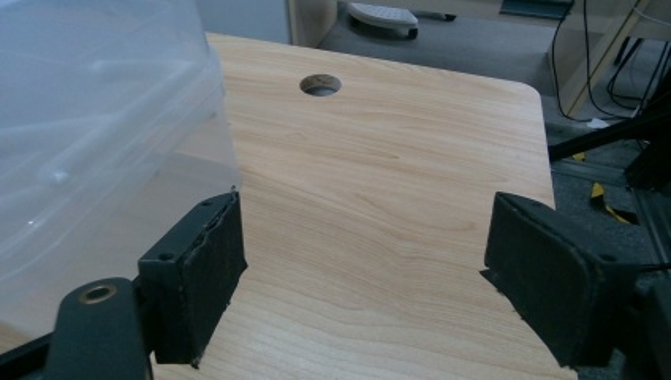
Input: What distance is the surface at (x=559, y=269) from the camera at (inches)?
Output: 2.8 inches.
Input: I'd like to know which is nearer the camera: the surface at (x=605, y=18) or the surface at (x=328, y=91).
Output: The surface at (x=328, y=91).
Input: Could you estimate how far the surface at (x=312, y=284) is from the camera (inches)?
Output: 9.3 inches.
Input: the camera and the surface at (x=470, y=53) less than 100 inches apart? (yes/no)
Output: Yes.
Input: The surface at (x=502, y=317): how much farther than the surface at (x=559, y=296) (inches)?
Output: 6.0 inches.
